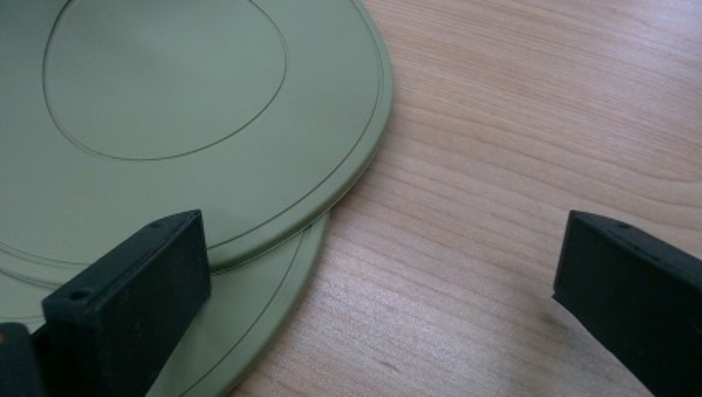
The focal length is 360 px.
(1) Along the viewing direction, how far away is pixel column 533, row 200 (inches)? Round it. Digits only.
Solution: 5
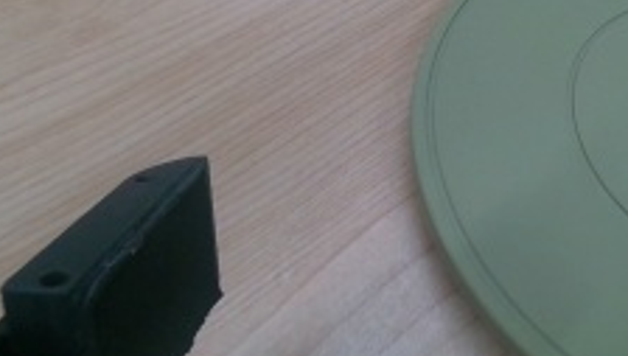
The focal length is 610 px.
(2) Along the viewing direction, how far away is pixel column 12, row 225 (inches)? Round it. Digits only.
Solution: 6
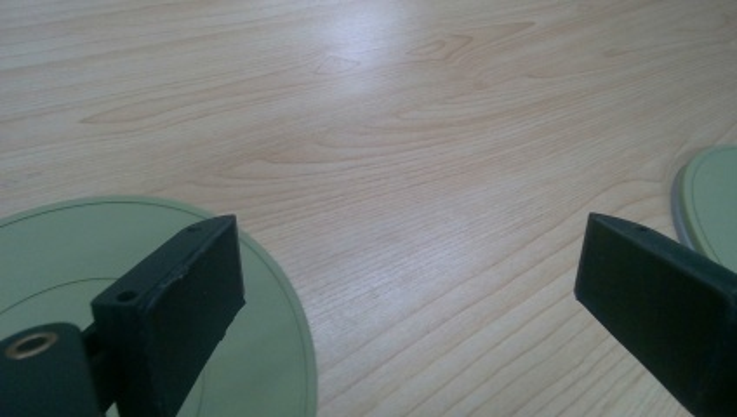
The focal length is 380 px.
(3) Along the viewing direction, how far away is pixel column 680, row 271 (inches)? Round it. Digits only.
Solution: 3
